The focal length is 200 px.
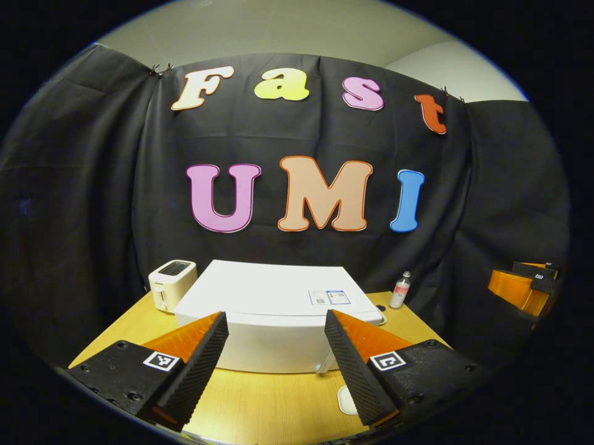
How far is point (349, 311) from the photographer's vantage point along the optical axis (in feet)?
1.087

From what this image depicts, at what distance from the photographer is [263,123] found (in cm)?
69.4

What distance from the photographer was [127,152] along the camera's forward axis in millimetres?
603

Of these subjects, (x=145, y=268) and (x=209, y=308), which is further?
(x=145, y=268)

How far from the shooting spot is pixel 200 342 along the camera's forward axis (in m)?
0.086

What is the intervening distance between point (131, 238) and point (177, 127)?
0.641 meters

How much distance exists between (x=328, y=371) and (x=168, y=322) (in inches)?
20.47

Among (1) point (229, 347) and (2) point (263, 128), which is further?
(2) point (263, 128)

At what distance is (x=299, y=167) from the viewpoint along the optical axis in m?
0.714

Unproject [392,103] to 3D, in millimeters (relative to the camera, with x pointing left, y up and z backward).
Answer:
(-486, 654, -715)

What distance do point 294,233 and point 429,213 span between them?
638 mm

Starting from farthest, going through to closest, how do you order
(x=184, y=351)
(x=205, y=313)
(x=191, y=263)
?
(x=191, y=263) > (x=205, y=313) > (x=184, y=351)

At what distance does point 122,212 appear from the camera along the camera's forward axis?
25.10 inches

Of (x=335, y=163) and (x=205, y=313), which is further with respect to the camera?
(x=335, y=163)

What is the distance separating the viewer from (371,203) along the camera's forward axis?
75.4 centimetres

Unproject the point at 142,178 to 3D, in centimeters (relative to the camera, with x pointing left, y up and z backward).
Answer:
(68.4, 23.5, -66.5)

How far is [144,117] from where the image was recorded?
61.8 centimetres

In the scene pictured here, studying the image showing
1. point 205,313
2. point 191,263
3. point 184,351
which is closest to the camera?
point 184,351

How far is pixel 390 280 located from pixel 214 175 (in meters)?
0.914

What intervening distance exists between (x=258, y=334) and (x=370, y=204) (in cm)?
66.3

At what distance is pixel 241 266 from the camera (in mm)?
506

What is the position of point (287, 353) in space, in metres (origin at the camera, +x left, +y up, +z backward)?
(0.010, -0.284, -0.299)

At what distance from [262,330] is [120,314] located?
2.828 feet
